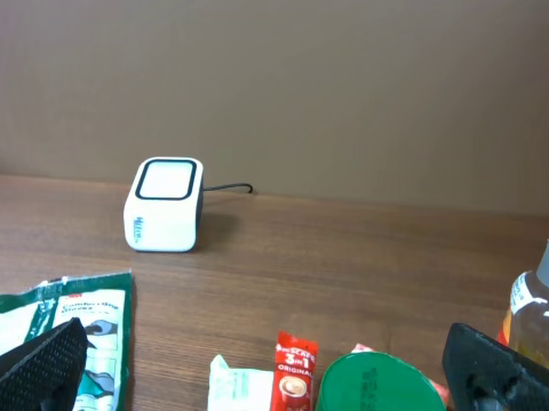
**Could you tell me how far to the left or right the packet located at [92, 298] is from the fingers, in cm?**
16.9 left

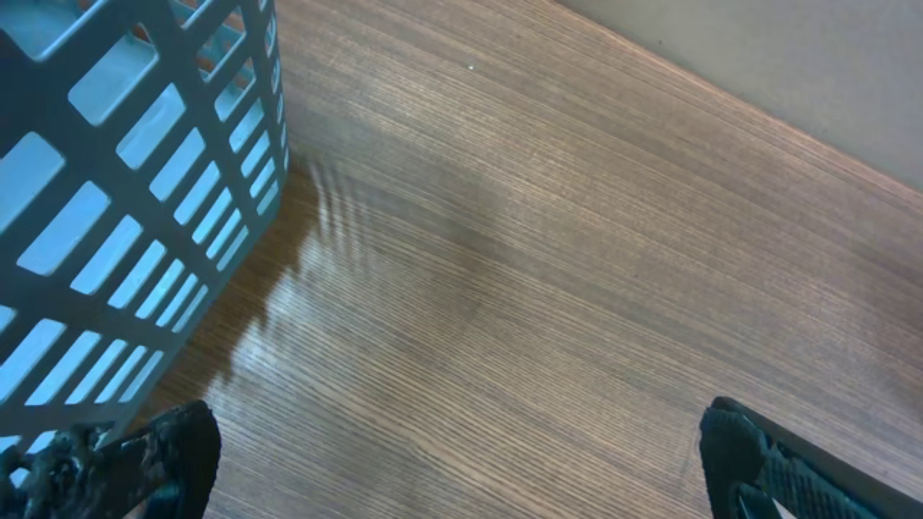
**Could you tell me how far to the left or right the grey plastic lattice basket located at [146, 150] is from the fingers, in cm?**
10.0 left

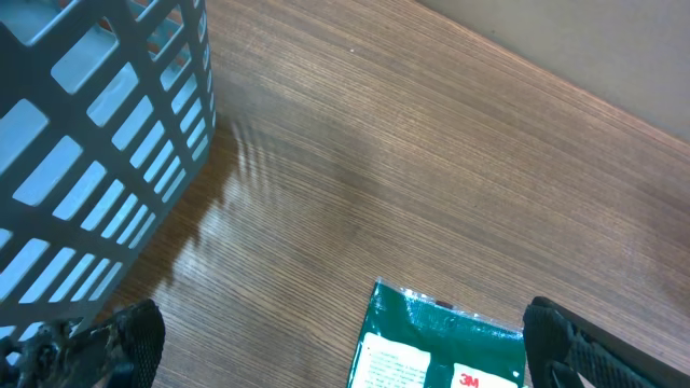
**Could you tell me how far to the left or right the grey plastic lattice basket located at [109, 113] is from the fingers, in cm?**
9.9 left

